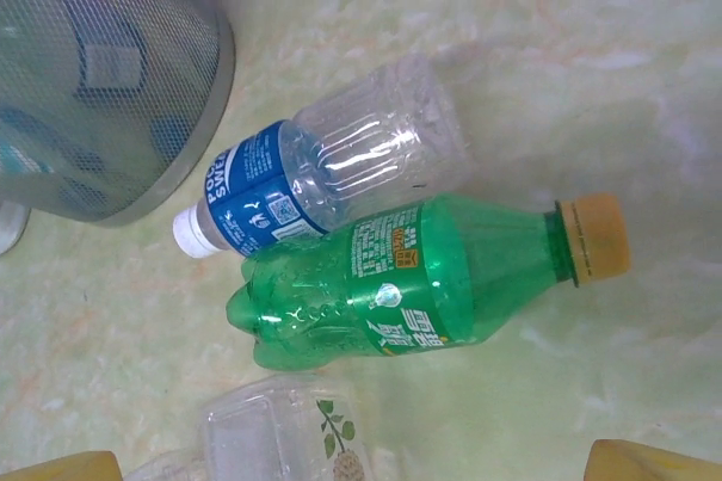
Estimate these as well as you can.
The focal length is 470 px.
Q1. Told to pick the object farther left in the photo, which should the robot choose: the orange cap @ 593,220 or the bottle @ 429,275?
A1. the bottle

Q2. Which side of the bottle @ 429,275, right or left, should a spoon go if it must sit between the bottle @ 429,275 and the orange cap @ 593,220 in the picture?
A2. right

